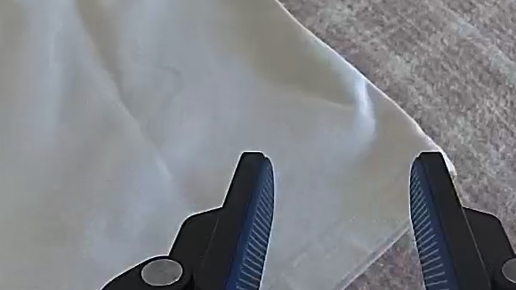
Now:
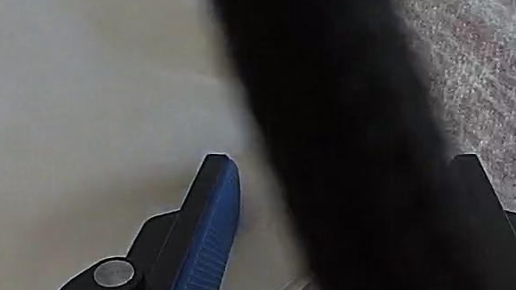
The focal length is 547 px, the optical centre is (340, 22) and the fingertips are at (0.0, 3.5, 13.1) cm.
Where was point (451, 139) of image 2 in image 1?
[483, 147]
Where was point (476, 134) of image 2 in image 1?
[497, 144]
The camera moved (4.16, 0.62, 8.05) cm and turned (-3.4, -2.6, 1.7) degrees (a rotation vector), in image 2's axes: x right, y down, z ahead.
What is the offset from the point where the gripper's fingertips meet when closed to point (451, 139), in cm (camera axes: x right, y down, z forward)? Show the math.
Same point in image 1: (483, 147)
Lens distortion: too large to triangulate
Depth ≈ 12.5 cm
Right of the camera = (x - centre x) · depth / focal length = (451 - 340) · 12.5 / 547 = 2.5 cm
Down from the camera = (y - centre y) · depth / focal length = (139 - 22) · 12.5 / 547 = 2.7 cm
Offset = (right, down, depth) - fingertips = (2.5, 2.7, 12.5) - (0.0, 3.5, 13.1) = (2.5, -0.8, -0.6) cm
Between the fingers? maybe
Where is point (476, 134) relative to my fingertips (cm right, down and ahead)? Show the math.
Same point in image 1: (497, 144)
Lens distortion: too large to triangulate
Depth ≈ 13.6 cm
Right of the camera ≈ 3.5 cm
Down from the camera ≈ 2.9 cm
Offset = (right, down, depth) - fingertips = (3.5, 2.9, 13.6) - (0.0, 3.5, 13.1) = (3.5, -0.6, 0.5) cm
Between the fingers? maybe
